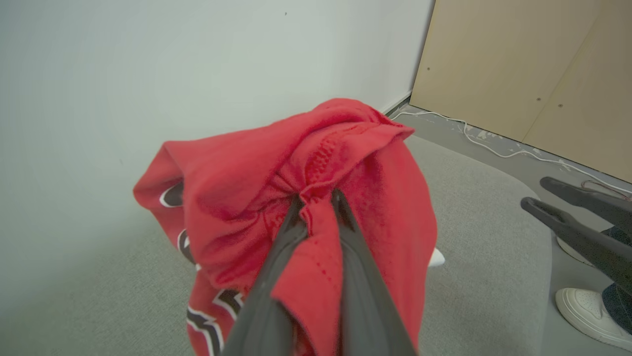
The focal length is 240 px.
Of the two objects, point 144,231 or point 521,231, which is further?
point 144,231

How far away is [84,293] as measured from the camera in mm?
293

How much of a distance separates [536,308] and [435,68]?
1125 mm

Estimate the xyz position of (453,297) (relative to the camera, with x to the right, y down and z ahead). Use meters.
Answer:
(0.162, 0.147, 0.274)

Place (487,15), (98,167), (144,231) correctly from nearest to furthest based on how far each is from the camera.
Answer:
(98,167) < (144,231) < (487,15)

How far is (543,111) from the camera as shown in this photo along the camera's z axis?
954 millimetres

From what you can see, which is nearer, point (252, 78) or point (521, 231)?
point (521, 231)

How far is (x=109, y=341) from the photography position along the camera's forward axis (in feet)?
0.79

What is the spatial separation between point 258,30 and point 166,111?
9.22 inches

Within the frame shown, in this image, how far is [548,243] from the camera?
0.34m

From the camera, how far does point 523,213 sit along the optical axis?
380 mm

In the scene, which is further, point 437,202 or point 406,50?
point 406,50

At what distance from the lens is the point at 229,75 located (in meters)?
0.46

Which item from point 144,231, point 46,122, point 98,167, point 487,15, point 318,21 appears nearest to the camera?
point 46,122

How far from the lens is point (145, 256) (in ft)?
1.08

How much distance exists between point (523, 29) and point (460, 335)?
1120 millimetres

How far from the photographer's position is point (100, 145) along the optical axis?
35.4 cm

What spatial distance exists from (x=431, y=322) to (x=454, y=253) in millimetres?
102

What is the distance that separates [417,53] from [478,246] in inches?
38.96

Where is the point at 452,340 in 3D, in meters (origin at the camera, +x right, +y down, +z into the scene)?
(0.144, 0.175, 0.242)

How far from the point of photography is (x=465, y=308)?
0.875 ft

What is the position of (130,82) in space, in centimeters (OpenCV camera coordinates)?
(-27.4, -13.3, 35.1)

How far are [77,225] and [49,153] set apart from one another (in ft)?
0.42
